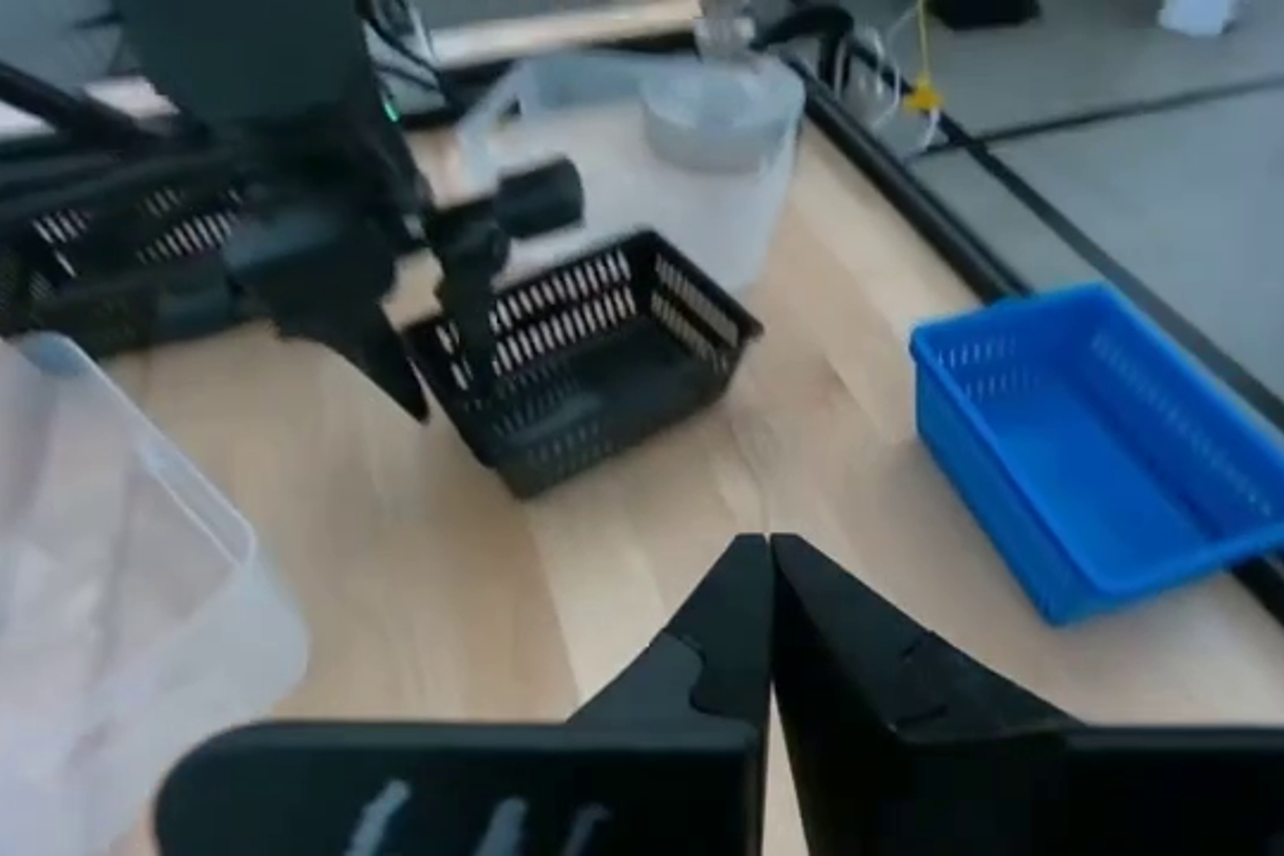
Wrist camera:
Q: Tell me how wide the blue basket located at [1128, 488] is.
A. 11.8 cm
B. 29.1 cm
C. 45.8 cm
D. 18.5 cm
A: A
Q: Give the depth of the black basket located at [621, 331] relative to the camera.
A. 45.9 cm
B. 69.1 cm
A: A
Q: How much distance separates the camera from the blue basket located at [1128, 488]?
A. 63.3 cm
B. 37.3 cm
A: B
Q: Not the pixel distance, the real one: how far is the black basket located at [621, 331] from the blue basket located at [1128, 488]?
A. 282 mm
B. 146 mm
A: A
